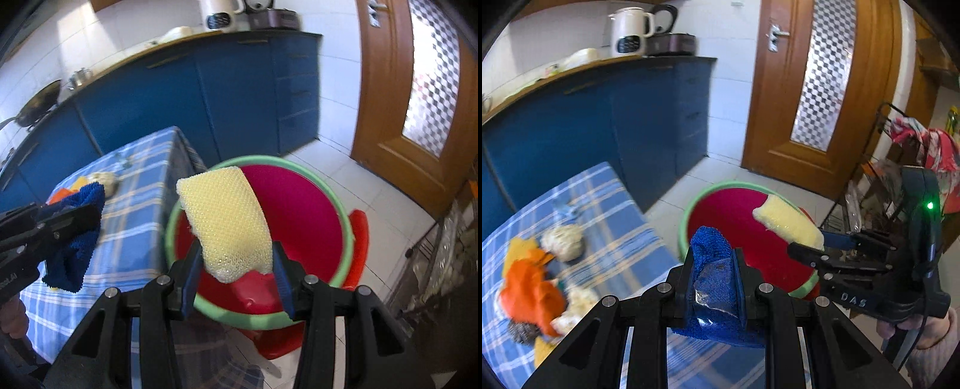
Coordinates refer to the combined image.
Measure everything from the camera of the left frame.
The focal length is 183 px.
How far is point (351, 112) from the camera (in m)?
0.868
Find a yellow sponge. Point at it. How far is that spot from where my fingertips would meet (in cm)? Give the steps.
Where the fingertips would meet: at (239, 248), depth ≈ 12.9 cm
Yellow sponge: at (224, 221), depth ≈ 11.4 cm
Ahead = object depth - fingertip depth = 11.4 - 12.9 = -1.5 cm
Right of the fingertips ≈ -1.0 cm
Down from the fingertips ≈ -2.2 cm
Distance = sqrt(ahead^2 + right^2 + down^2) = sqrt((-1.5)^2 + (-1.0)^2 + (-2.2)^2) = 2.8 cm
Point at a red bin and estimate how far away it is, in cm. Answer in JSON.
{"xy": [302, 215], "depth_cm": 31.7}
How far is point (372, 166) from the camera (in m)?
0.887
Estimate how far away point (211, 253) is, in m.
0.104
